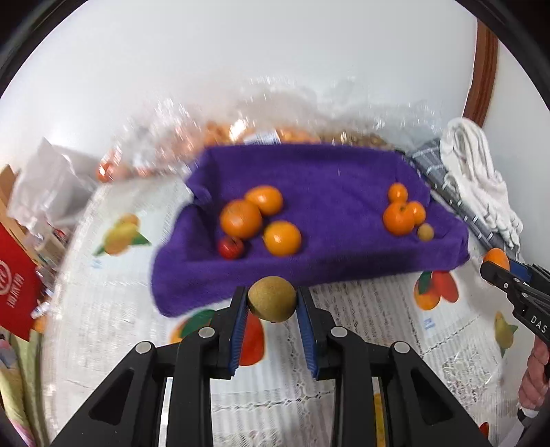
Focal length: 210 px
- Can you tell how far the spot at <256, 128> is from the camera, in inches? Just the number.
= 12.4
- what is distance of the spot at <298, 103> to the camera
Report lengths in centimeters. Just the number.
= 31.7
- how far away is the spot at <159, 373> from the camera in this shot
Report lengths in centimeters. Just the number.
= 6.0
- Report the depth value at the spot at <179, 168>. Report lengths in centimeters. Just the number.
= 27.3
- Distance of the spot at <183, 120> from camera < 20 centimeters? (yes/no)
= no
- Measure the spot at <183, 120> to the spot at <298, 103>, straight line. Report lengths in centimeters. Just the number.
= 20.0
